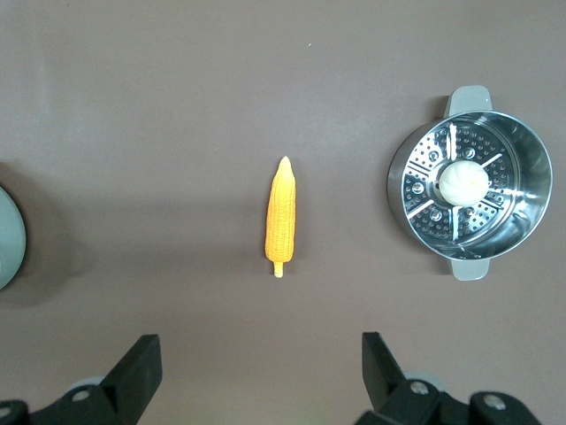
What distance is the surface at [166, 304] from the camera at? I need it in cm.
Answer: Around 64.8 centimeters.
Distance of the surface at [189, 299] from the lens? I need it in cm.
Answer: Somewhere near 64.7 centimeters.
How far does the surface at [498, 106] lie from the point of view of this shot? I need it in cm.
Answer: About 58.8 centimeters from the camera.
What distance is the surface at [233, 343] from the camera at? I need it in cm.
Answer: That's 66.0 centimeters.
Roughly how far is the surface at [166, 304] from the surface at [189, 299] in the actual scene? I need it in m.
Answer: I'd say 0.045 meters.
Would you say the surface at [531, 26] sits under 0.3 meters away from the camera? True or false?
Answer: false
